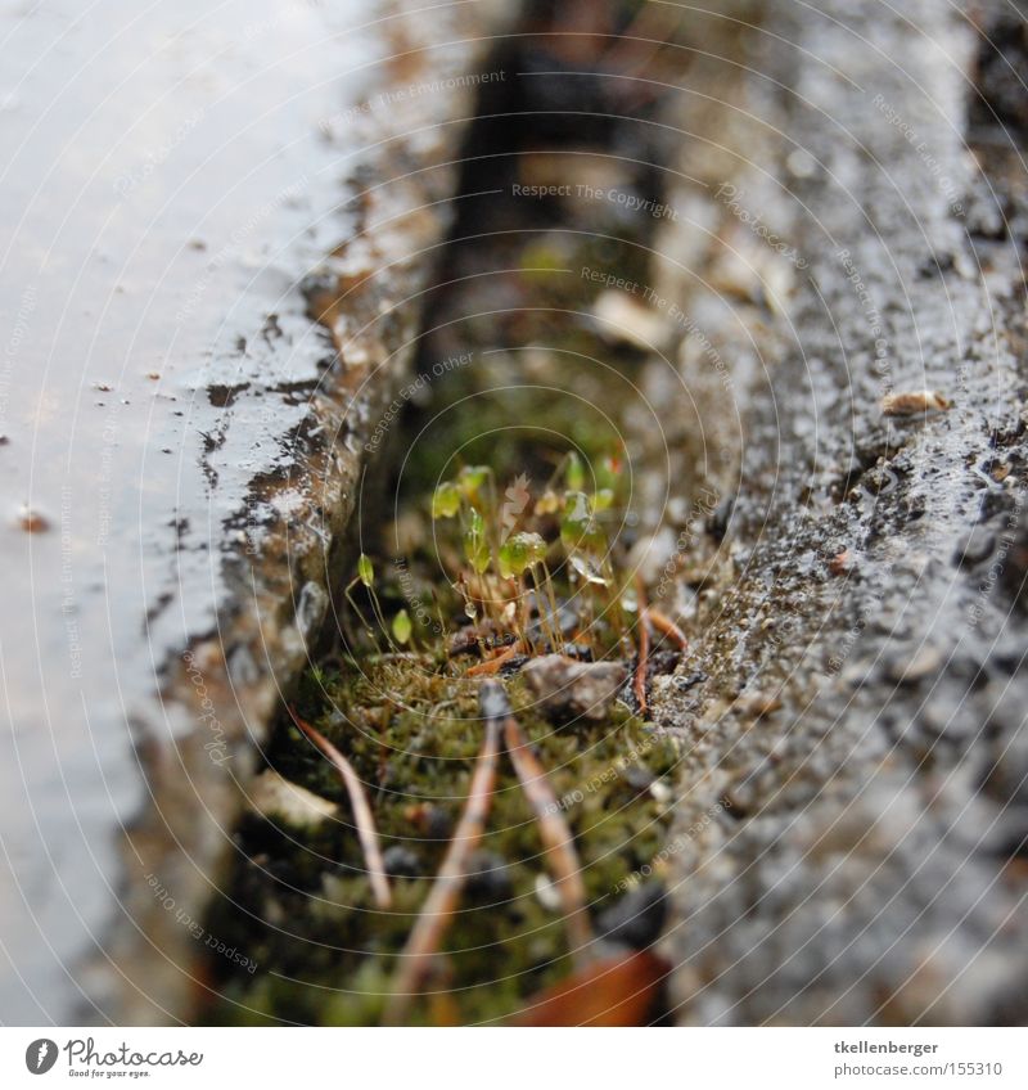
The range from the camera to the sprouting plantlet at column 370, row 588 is 11 cm.
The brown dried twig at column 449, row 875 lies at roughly 10 cm from the camera.
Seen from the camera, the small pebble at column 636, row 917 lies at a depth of 10 cm.
